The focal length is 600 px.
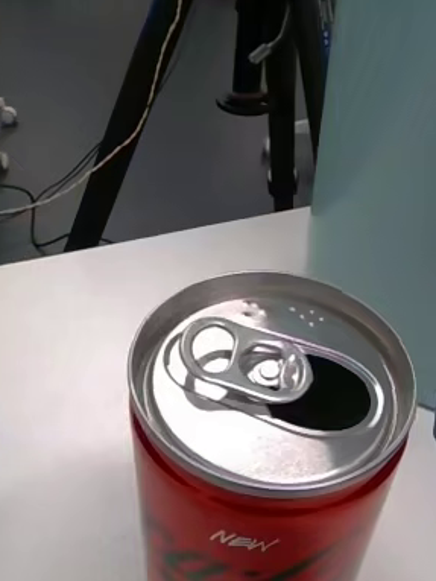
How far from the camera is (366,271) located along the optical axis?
0.218m

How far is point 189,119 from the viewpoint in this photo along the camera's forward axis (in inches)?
95.20

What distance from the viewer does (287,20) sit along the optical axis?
58.0 centimetres

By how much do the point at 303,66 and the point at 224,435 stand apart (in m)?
0.539

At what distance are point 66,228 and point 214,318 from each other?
169.6 cm

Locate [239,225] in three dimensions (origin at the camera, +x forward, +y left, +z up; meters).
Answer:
(0.324, -0.012, 0.036)

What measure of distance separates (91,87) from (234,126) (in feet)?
2.301

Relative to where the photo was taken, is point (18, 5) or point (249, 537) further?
point (18, 5)

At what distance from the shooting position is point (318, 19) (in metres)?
0.537

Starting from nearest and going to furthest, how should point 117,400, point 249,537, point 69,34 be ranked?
1. point 249,537
2. point 117,400
3. point 69,34

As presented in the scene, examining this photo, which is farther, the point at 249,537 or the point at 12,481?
the point at 12,481

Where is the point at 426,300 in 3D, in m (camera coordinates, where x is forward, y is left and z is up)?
(0.205, -0.071, -0.003)

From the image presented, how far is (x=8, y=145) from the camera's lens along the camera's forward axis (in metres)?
2.134

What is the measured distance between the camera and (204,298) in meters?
0.122

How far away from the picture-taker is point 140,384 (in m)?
0.105

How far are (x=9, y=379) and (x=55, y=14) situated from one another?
3.709 metres

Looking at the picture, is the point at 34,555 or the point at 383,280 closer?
the point at 34,555

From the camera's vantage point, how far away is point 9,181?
1929mm

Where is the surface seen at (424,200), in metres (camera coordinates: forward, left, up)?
(0.183, -0.064, 0.028)

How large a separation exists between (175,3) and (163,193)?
55.38 inches

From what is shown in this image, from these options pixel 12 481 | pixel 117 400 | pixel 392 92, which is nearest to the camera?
pixel 392 92

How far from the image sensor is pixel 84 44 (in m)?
3.027
